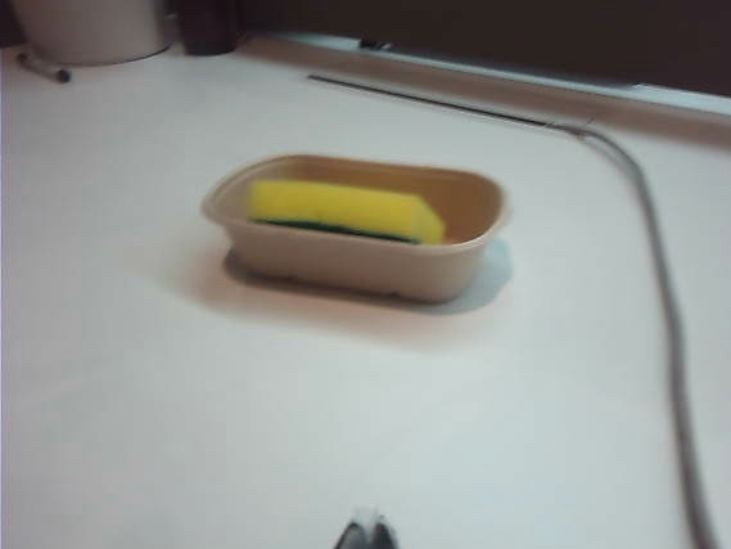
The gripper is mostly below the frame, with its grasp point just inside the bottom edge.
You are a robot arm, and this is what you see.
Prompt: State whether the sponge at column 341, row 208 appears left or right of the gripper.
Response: Left

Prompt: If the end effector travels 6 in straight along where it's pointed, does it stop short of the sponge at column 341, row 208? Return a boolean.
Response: True

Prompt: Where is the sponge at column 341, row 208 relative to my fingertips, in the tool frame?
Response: 1.6 in left, 1.9 in down, 10.2 in forward

